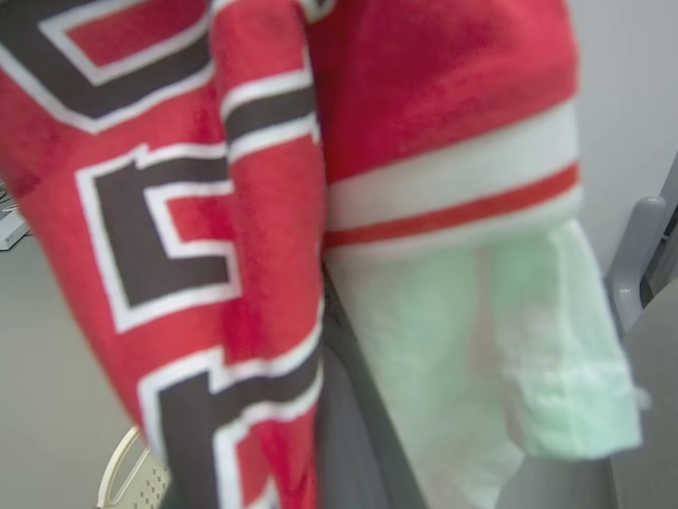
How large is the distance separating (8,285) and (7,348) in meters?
0.229

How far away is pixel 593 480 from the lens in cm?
53.6

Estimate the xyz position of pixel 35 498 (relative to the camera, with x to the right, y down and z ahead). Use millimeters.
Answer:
(-418, 340, 508)

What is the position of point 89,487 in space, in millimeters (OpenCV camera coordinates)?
(-344, 324, 521)

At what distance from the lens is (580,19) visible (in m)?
0.514

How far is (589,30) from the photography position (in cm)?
51.9

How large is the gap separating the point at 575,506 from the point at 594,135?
488 mm

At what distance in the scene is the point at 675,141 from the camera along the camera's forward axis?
0.573 metres

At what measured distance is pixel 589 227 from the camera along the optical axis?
67.5 centimetres

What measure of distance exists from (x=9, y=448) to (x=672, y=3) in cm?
108.5

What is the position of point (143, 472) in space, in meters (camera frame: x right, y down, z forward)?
(-0.212, 0.237, 0.417)

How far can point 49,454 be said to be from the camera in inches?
21.97

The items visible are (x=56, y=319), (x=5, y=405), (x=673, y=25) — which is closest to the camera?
(x=673, y=25)

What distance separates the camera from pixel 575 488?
52.9cm

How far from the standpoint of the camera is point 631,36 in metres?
0.514

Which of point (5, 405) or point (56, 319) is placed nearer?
point (5, 405)

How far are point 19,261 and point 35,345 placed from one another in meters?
0.363

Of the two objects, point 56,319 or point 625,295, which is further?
point 56,319

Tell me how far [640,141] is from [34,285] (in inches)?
47.09

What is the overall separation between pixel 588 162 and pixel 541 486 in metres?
0.448

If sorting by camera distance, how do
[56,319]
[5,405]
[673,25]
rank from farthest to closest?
[56,319]
[5,405]
[673,25]

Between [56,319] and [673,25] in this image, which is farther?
[56,319]

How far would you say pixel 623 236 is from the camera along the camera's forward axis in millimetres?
673
